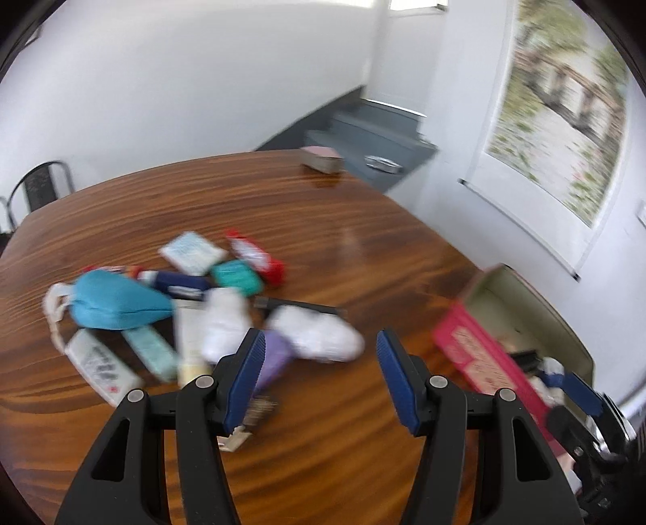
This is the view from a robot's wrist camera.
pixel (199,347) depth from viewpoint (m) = 0.18
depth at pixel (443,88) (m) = 1.04
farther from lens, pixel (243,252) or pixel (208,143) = pixel (208,143)
